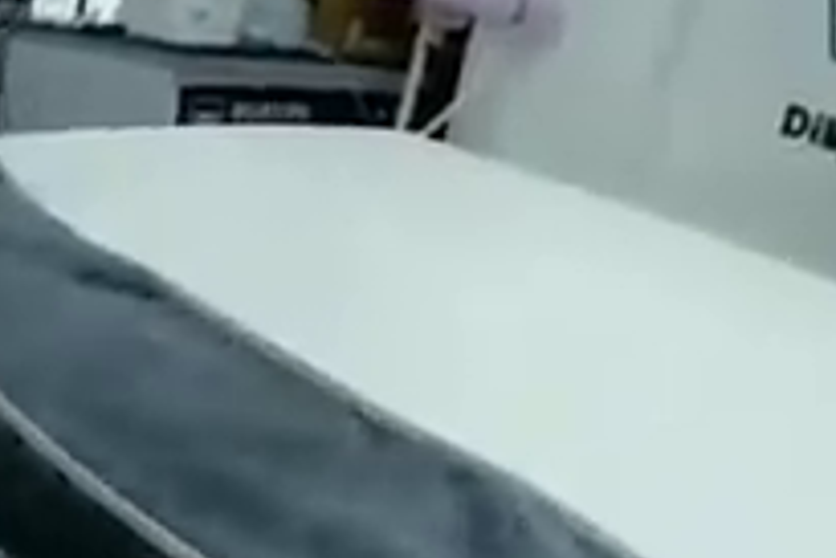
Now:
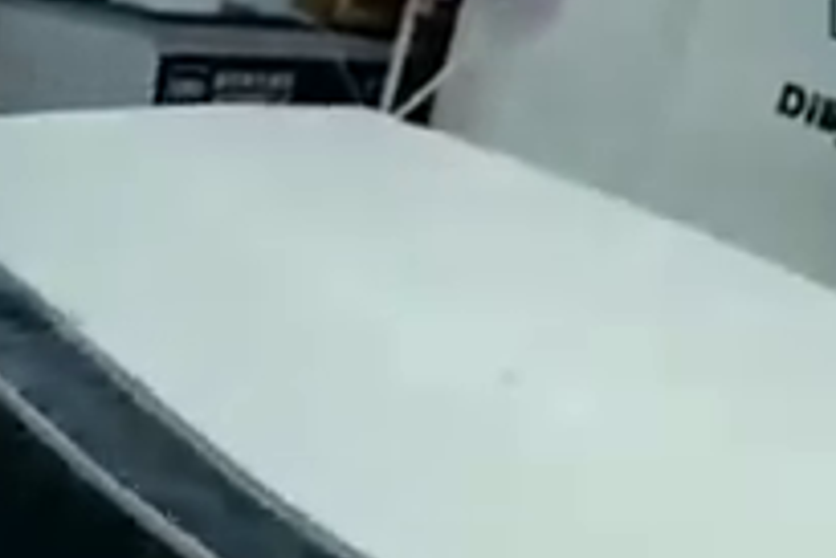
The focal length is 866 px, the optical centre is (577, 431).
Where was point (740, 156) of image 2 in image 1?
[746, 177]
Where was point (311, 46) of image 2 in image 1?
[327, 77]
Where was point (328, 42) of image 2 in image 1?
[342, 73]
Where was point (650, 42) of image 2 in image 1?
[655, 68]
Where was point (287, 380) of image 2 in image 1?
[392, 346]
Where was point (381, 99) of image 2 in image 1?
[395, 126]
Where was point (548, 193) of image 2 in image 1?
[582, 204]
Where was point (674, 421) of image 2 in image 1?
[731, 386]
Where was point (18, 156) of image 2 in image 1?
[86, 165]
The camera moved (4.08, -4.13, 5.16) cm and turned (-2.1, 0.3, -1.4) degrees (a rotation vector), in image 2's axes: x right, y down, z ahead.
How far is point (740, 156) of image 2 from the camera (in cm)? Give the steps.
Match in image 1: (746, 177)
Lens distortion: too large to triangulate
Depth: about 261.0 cm
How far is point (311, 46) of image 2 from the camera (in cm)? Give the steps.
Match in image 1: (327, 77)
Lens distortion: too large to triangulate
Depth: about 242.3 cm
